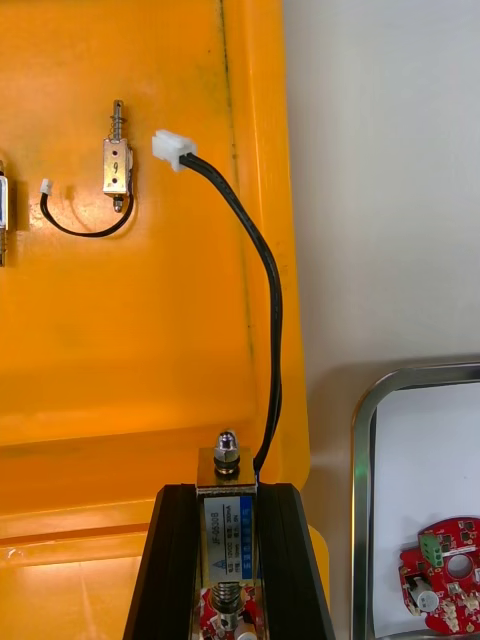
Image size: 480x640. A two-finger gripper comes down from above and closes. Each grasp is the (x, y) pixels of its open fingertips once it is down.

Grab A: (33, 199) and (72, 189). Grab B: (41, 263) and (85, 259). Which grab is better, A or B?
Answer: A

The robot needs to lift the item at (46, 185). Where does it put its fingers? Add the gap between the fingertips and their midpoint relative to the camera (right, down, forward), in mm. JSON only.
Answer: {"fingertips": [[33, 209], [78, 205]], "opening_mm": 27, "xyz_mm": [-104, -61, 233]}

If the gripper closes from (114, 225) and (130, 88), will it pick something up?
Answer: Yes

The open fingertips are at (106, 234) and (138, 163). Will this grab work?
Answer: No

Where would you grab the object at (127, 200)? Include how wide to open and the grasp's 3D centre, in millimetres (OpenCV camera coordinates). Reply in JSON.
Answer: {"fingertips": [[89, 167], [153, 176]], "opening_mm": 38, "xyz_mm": [-64, -82, 232]}

